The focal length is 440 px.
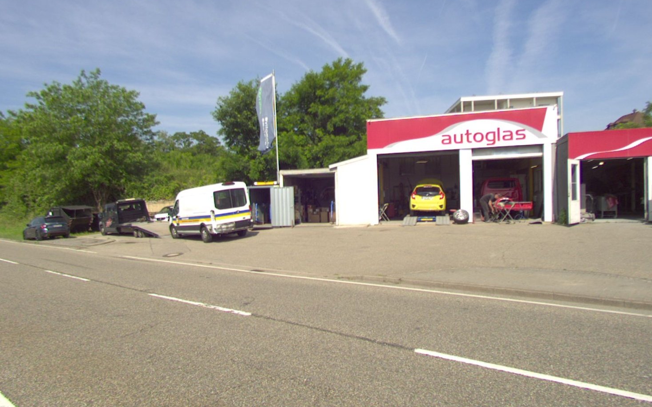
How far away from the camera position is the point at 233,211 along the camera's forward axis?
63.2 feet

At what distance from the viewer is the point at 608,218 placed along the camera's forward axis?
19.7 m

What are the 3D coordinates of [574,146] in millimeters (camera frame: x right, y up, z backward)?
(9478, 2119, -17419)

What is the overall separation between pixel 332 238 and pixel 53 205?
2712 cm

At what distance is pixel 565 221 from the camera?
18.0 metres

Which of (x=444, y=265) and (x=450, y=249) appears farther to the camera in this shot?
(x=450, y=249)

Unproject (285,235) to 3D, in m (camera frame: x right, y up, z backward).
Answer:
(-1.85, -1.41, -19.85)

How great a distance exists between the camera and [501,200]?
2226 cm

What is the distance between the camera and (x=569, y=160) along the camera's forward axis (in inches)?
659

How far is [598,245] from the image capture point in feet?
42.8

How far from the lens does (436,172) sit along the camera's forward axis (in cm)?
2870

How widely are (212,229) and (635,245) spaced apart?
1474 cm

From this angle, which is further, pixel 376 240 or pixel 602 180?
pixel 602 180

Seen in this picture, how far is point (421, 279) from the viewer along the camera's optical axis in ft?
31.5

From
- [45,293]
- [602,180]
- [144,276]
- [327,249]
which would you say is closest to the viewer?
[45,293]

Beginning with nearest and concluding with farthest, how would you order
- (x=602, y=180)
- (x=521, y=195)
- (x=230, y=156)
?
(x=521, y=195), (x=602, y=180), (x=230, y=156)

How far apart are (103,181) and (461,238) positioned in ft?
90.8

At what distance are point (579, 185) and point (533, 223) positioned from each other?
223cm

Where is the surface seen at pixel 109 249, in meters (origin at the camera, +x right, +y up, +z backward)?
(-10.41, -2.13, -20.83)

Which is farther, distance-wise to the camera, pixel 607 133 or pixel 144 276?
pixel 607 133

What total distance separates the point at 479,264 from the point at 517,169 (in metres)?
17.6

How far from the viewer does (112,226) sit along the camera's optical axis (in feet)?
89.4

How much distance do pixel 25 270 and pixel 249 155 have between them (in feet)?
68.7
